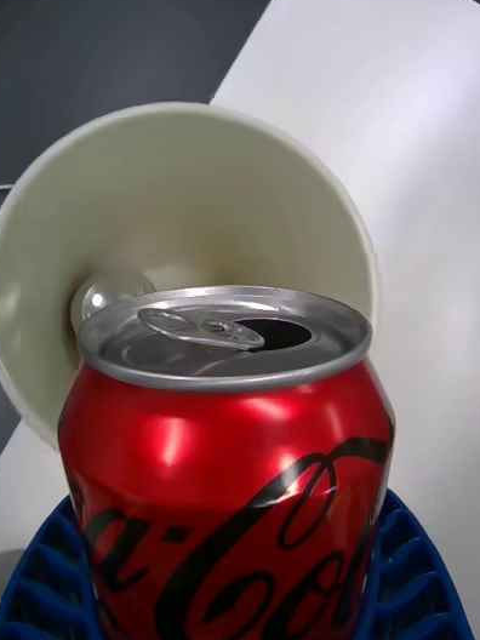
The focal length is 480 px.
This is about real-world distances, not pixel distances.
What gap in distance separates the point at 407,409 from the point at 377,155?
29.3 centimetres

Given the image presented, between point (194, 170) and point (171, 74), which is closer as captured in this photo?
point (194, 170)

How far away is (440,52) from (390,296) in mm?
331

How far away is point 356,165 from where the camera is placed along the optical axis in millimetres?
556

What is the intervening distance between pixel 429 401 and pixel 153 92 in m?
1.21

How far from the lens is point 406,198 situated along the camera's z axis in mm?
558

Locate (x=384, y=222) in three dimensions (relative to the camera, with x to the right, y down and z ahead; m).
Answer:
(0.165, -0.111, 0.547)

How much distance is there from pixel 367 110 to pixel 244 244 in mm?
321

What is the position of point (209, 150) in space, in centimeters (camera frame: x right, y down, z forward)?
(-1.9, -10.1, 28.7)

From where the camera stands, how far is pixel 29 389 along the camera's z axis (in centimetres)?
23.7

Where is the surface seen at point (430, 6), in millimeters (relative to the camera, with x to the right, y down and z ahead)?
(244, -400, 619)

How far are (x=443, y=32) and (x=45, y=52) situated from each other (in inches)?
45.14

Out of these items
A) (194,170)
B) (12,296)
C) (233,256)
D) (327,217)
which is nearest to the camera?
(12,296)

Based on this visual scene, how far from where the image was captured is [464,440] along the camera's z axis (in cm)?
51.0

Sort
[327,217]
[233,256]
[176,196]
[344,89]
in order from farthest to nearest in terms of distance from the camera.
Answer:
[344,89] → [233,256] → [176,196] → [327,217]

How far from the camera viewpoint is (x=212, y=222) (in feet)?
1.17

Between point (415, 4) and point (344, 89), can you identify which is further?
point (415, 4)

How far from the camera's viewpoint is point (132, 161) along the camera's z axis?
11.26 inches

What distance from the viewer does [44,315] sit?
11.41 inches

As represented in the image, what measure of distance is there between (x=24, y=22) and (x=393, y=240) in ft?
4.42

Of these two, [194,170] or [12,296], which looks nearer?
[12,296]

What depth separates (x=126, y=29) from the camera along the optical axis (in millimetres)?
1387

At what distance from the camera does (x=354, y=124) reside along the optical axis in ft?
1.86
